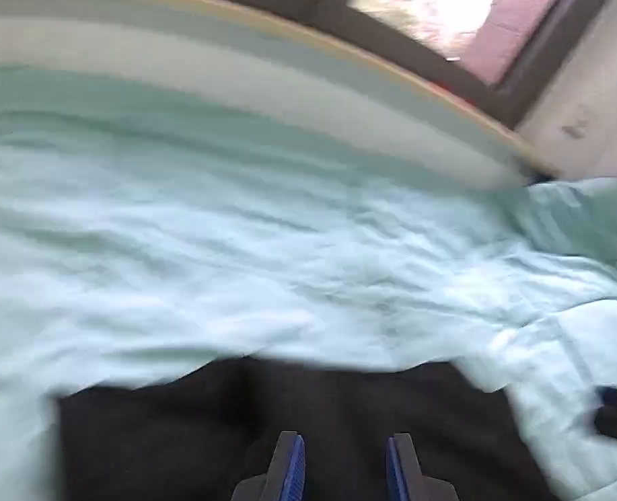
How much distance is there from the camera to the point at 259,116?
2.247 ft

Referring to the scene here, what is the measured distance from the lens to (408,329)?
1.712 ft

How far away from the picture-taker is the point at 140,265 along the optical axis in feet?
1.342

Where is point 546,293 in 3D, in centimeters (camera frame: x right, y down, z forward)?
(46.7, 6.9, 72.3)

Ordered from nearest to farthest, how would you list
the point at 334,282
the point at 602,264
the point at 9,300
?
1. the point at 9,300
2. the point at 334,282
3. the point at 602,264

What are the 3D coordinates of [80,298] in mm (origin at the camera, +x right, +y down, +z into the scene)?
(-213, 34, 344)

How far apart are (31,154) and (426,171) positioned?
2.331 ft

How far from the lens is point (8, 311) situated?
293 millimetres

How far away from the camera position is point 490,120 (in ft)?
2.659

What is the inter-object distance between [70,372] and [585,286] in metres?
0.879

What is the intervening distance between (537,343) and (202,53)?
0.738 meters

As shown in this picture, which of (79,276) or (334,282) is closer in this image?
(79,276)

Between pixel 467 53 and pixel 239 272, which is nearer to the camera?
pixel 239 272

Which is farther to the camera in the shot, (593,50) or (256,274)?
(593,50)

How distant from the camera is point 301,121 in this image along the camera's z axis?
2.371 ft

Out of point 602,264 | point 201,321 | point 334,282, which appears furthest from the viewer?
point 602,264

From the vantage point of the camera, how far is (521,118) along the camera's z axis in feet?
3.037

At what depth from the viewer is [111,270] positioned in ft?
1.266

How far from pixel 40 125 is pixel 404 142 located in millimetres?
646

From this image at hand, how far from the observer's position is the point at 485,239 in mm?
808

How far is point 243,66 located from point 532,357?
2.206 feet

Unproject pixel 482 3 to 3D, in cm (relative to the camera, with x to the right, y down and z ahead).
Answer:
(33.9, -55.1, 71.8)

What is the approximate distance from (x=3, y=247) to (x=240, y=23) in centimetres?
45.8
